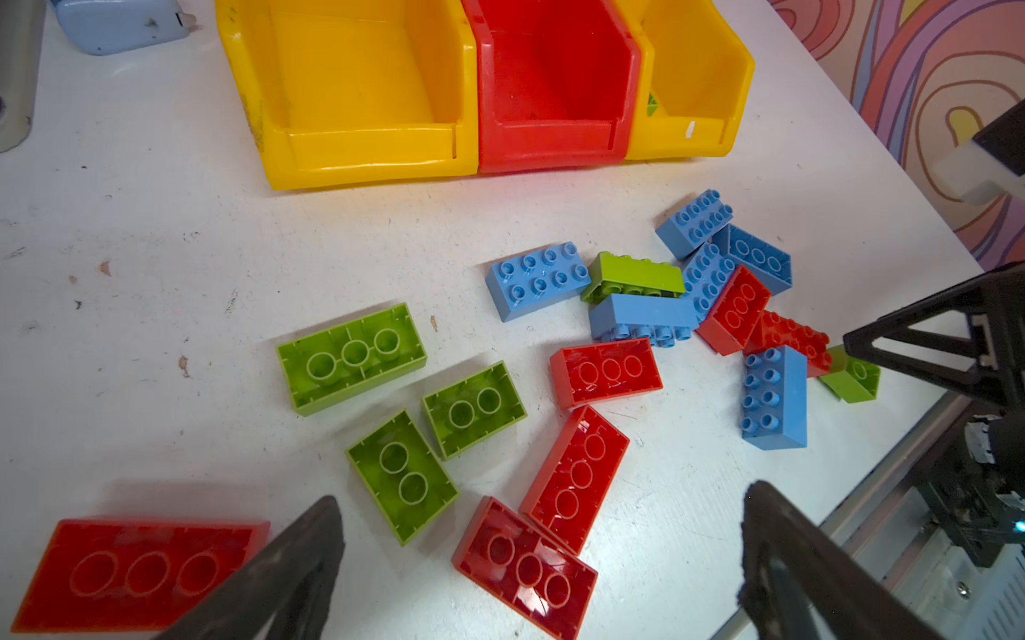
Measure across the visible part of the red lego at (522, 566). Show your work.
True size ≈ 6.7 cm
Opposite edges: (467, 528), (585, 610)
Apparent size = sqrt((585 - 467)^2 + (610 - 528)^2) = 144 px
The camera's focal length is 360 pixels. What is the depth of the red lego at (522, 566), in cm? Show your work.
Depth = focal length * true size / apparent size = 360 * 6.7 / 144 = 16.8 cm
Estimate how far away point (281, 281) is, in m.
0.204
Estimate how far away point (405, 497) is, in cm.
16.6
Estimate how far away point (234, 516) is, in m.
0.162
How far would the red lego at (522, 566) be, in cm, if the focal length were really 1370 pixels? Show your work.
Depth = focal length * true size / apparent size = 1370 * 6.7 / 144 = 63.7 cm
